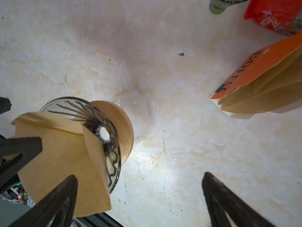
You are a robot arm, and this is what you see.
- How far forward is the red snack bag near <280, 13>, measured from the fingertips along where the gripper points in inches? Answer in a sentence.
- Projected onto the approach axis, the distance from the fingertips to the red snack bag near <280, 13> comes to 6.7 in.
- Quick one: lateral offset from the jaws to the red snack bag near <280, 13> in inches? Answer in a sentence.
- For the fingers to line up with the red snack bag near <280, 13>, the hand should shift 8.7 in right.
